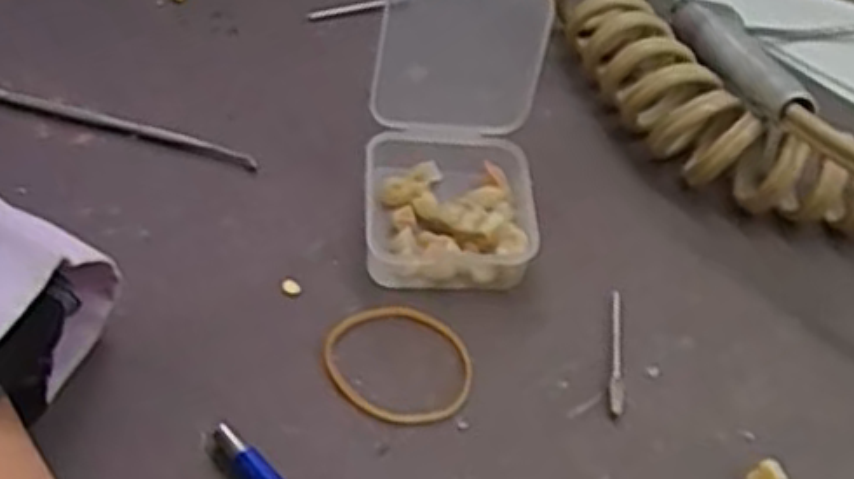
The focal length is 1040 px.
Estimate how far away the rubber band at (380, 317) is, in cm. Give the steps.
Edge pixels: (322, 365), (473, 365)
True span: about 4.6 cm
Span in the image = 473 - 322 = 151 px
Depth = focal length * true span / span in the image = 1040 * 4.6 / 151 = 31.7 cm
